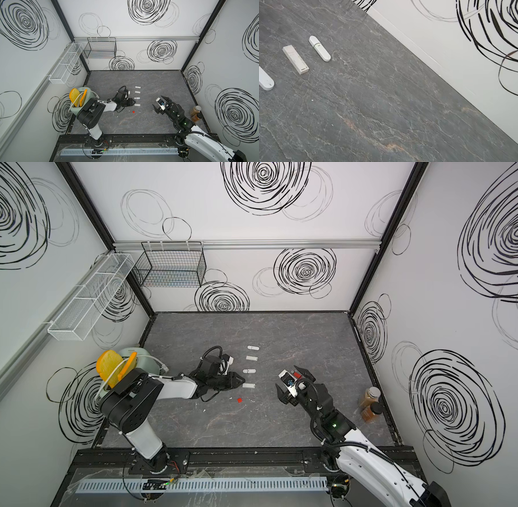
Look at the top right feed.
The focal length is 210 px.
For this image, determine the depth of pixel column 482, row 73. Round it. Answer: 24 inches
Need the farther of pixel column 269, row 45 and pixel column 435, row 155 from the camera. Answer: pixel column 435, row 155
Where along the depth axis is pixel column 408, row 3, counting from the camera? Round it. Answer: 24 inches
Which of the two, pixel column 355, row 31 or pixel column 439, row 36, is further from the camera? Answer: pixel column 439, row 36
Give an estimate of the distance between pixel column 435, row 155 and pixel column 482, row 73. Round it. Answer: 12 inches
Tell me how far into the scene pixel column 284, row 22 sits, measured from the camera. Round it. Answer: 15 inches
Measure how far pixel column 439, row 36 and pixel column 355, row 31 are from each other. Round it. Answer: 9 inches
